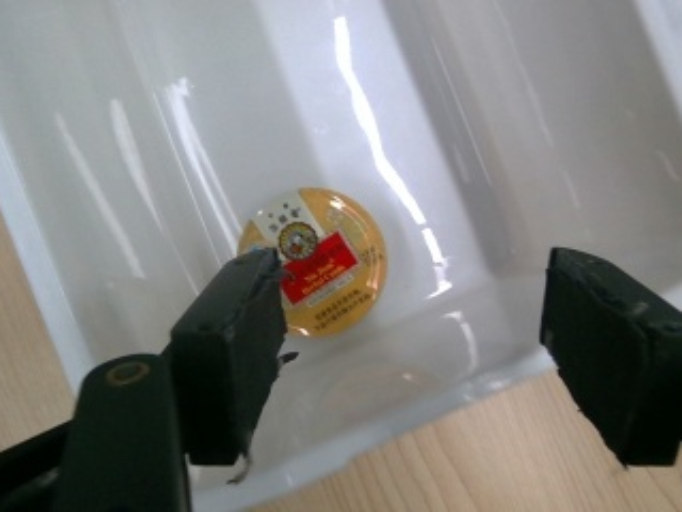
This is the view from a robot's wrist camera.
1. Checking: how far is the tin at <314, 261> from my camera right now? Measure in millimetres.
215mm
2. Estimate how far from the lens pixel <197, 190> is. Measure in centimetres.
24.2cm
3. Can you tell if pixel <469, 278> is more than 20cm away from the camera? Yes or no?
yes
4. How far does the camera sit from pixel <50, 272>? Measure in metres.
0.121m
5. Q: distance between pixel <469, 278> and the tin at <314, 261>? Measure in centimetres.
8.5cm
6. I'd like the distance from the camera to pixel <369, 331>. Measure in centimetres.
23.9cm
